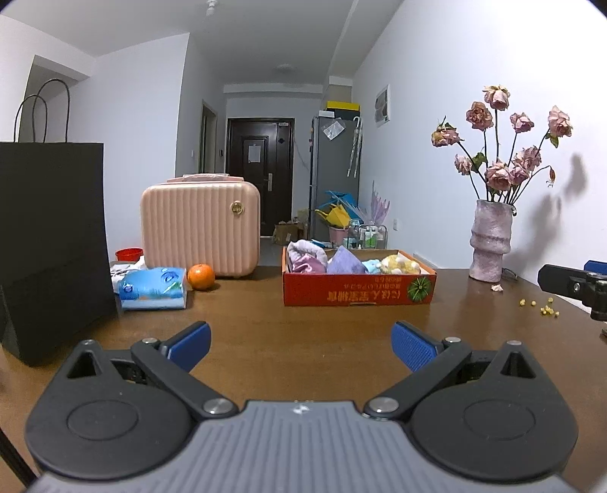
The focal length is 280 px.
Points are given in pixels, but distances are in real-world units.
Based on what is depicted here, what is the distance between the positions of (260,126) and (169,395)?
16.716 ft

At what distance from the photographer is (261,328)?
0.46 metres

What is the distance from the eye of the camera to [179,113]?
8.128 ft

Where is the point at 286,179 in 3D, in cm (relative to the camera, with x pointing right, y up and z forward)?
(-26.8, 129.9, 484.6)

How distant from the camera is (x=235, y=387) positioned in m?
0.31

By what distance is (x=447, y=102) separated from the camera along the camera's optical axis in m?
1.20

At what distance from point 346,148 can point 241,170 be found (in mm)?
2313

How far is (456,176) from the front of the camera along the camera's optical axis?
1221mm

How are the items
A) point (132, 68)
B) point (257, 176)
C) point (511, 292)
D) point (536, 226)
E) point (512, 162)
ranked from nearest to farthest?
point (512, 162)
point (511, 292)
point (536, 226)
point (132, 68)
point (257, 176)

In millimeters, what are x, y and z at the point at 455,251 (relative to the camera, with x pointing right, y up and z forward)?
(758, 9, 1254)

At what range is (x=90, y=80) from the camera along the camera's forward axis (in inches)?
86.03

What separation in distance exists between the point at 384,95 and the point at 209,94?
2.54 m

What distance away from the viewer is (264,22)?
2.16 m

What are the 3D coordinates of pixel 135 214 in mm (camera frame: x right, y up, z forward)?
(-1779, 422, 2646)

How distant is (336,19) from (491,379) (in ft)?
10.19

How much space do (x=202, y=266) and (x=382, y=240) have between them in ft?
6.14

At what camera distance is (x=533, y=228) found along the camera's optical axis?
2.332 feet

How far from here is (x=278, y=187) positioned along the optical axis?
15.983 ft

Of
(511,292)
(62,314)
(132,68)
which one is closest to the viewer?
(62,314)

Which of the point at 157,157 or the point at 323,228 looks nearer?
the point at 157,157

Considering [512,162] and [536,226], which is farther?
[536,226]

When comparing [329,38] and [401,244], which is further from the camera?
[329,38]

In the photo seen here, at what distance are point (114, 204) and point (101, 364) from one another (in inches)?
128.58
